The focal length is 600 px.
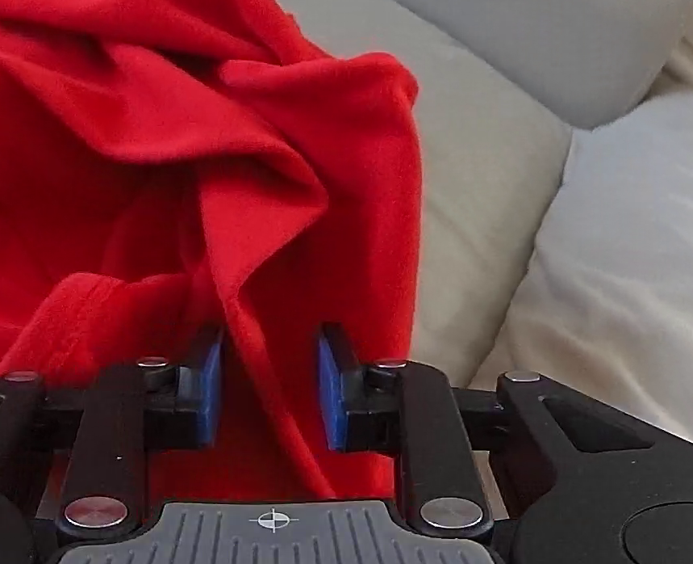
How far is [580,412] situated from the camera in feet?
0.285

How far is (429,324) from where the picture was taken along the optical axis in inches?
10.61

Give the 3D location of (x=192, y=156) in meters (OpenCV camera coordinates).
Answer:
(-0.040, -0.032, 0.150)

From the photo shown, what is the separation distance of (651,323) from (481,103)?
0.671 feet

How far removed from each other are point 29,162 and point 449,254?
8.05 inches

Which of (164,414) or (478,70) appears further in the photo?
(478,70)

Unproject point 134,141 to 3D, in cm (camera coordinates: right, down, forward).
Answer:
(-5.7, -3.7, 15.4)

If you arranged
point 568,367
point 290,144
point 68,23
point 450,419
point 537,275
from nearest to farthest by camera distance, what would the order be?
point 450,419 < point 290,144 < point 68,23 < point 568,367 < point 537,275

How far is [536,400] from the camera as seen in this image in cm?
9.0

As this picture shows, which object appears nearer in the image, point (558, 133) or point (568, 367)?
point (568, 367)

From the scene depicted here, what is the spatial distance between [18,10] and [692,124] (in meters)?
0.454

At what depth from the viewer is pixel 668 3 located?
40.4 centimetres

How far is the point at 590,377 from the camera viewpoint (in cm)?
24.3

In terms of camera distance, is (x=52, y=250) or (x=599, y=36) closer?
(x=52, y=250)

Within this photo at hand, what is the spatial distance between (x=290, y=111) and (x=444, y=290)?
0.154 meters

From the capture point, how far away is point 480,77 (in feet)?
1.378

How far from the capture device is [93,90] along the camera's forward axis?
0.517 ft

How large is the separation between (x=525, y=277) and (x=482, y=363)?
0.069m

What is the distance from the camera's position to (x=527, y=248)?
1.127ft

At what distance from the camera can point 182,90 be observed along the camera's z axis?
157mm

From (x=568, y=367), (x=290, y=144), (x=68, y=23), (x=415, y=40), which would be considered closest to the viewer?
(x=290, y=144)

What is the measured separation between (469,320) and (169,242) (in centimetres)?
16.5

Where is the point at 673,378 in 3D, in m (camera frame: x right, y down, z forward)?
(0.144, 0.046, 0.236)
